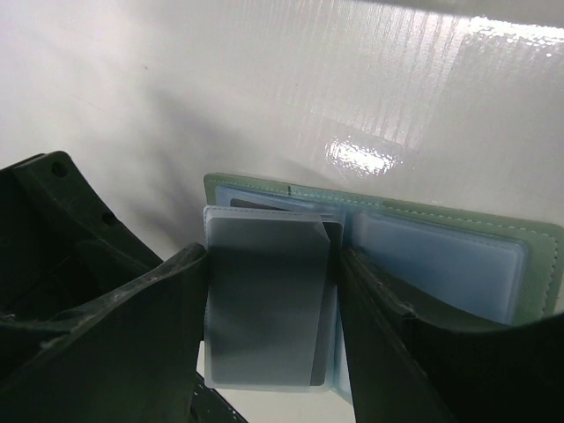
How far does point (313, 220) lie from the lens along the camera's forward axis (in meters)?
0.139

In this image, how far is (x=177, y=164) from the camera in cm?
21.2

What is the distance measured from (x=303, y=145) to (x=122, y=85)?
0.149 metres

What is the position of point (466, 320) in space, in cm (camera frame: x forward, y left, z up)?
(7.0, -3.8, -2.3)

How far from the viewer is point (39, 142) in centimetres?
35.0

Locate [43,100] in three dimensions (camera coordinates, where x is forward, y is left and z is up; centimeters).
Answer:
(31.5, 21.8, 10.0)

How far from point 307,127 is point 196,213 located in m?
0.098

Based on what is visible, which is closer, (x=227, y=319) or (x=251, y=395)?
(x=227, y=319)

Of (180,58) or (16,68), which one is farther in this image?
(16,68)

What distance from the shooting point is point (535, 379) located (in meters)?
0.039

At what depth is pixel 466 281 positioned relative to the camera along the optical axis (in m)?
0.123

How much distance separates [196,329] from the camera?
0.388ft

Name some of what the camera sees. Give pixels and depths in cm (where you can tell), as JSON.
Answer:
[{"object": "card holder", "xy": [539, 264], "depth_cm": 10.8}, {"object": "raised clear pocket leaf", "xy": [264, 264]}]

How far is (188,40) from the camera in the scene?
0.180m

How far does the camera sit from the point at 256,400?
227mm

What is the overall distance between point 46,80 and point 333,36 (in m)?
0.286

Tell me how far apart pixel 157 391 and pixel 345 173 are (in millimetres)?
102

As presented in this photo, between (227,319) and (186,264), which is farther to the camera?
(227,319)
